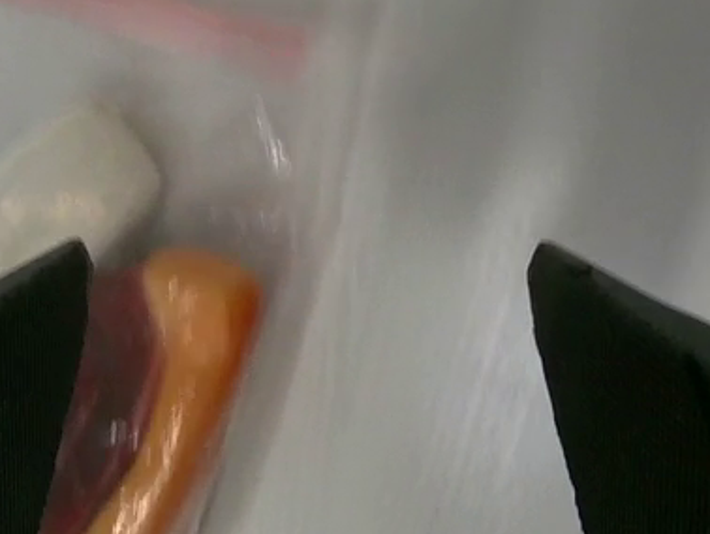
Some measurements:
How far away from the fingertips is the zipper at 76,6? 19.7 centimetres.
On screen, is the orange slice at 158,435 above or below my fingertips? Below.
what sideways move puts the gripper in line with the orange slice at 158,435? Left by 4.6 centimetres.
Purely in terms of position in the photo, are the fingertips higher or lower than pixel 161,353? Higher.
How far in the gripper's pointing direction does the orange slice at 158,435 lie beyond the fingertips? 1.0 centimetres.
